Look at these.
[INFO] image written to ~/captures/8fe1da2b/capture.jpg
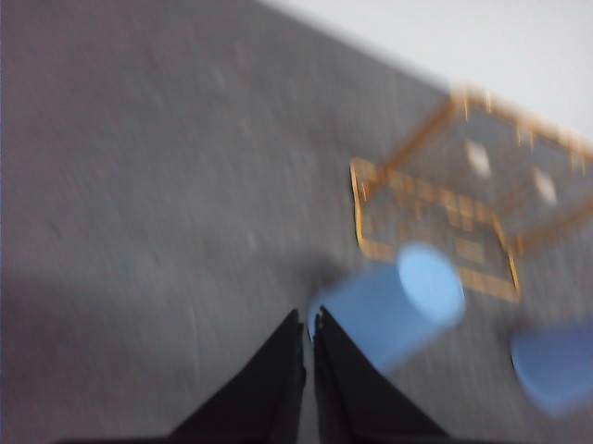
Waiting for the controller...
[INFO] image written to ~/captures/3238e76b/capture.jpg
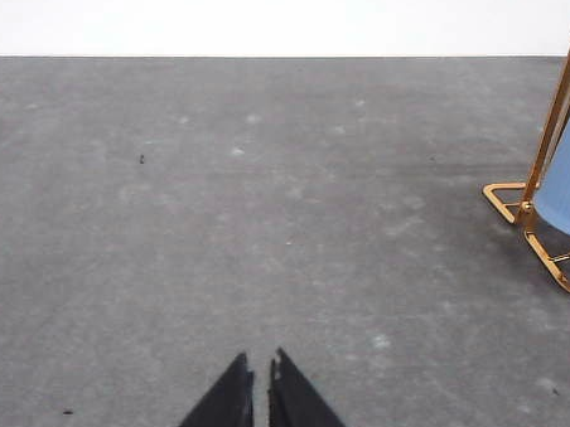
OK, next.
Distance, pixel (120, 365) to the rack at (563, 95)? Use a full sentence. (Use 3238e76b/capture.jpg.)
In the real scene, pixel (120, 365) and the rack at (563, 95) are separated by 0.282 meters, point to point.
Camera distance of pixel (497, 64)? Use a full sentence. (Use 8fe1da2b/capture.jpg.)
The depth of pixel (497, 64) is 0.759 meters.
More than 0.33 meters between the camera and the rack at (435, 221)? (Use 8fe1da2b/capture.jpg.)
Yes.
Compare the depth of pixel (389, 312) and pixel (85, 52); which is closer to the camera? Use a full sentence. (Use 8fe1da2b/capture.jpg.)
From the camera's viewpoint, the closer of pixel (389, 312) and pixel (85, 52) is pixel (389, 312).
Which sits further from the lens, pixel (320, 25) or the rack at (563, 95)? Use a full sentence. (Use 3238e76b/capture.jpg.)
Out of the rack at (563, 95) and pixel (320, 25), the one further from the camera is pixel (320, 25).
